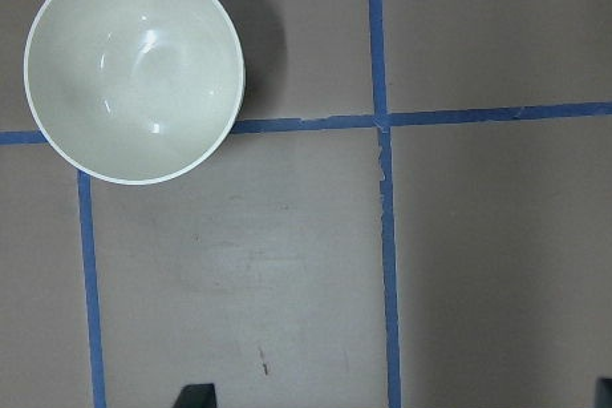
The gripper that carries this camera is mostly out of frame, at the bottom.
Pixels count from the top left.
The bowl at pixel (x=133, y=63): left or right of the hand?
Left
Measured only along the gripper's pointing direction, how far away from the fingertips is the bowl?
12.8 inches
In the picture from the camera on the wrist, what's the up/down difference between the bowl and the gripper's direction line?
Up: 4.2 inches
